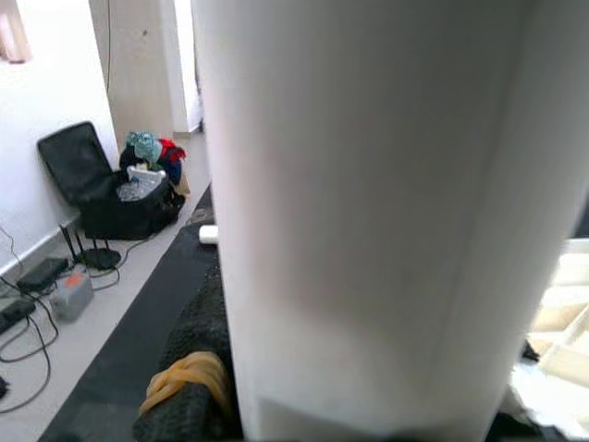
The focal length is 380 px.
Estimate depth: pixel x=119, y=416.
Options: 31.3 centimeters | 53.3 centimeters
31.3 centimeters
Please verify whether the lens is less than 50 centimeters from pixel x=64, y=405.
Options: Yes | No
Yes
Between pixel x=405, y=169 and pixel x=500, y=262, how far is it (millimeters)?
16 millimeters.
